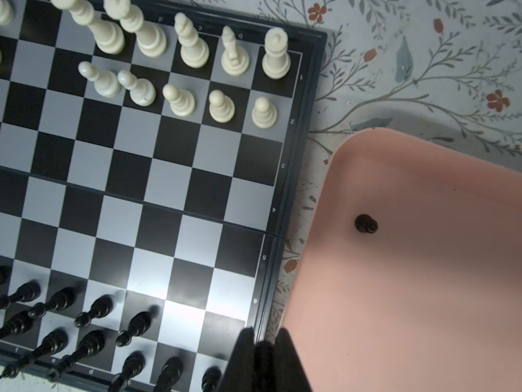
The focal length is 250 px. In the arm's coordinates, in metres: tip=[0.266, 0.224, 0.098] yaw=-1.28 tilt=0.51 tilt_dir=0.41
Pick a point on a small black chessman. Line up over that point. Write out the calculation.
Small black chessman: pixel (263, 368)
Going straight down, the gripper lands at: (262, 342)
Offset right in the picture ≈ 0.001 m
Offset up in the picture ≈ -0.002 m
Picture right, in the arm's axes = (cos(yaw), sin(yaw)) = (cos(-1.28), sin(-1.28)) = (0.287, -0.958)
Picture up, in the arm's axes = (-sin(yaw), cos(yaw)) = (0.958, 0.287)
Move = offset right × picture right + offset up × picture up = 0.001 × (0.287, -0.958) + (-0.002) × (0.958, 0.287) = (-0.002, -0.002) m
New position = tip + move = (0.266, 0.224) + (-0.002, -0.002) = (0.264, 0.222) m
Distance to move = √((-0.002)² + (-0.002)²) = 0.003 m
Lined up before the move (within 0.02 m)? 0.003 < 0.02, so yes
